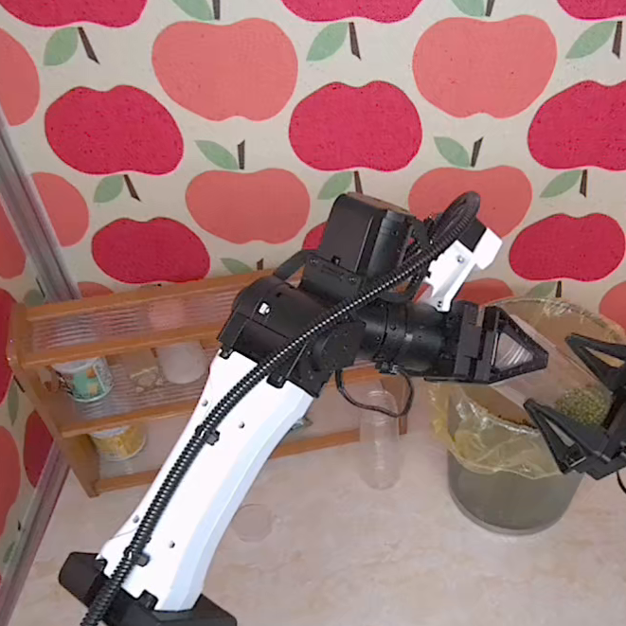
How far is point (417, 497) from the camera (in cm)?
104.1
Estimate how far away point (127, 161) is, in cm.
100.2
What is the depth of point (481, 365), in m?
0.56
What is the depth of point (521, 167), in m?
1.03
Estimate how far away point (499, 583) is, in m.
0.95
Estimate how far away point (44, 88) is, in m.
0.91
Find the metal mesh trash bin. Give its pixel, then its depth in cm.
(495, 501), 100.0 cm
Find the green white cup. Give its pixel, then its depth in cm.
(91, 380), 92.9 cm
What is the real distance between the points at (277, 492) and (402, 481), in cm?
19.1
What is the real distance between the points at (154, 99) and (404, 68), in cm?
33.7
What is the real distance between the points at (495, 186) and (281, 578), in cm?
65.3
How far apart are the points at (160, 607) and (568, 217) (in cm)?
88.1
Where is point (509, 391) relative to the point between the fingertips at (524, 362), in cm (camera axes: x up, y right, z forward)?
-2.7, -1.3, -0.1
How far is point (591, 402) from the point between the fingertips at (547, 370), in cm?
5.9
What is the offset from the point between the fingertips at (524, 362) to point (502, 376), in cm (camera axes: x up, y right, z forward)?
-1.7, -3.1, -6.4
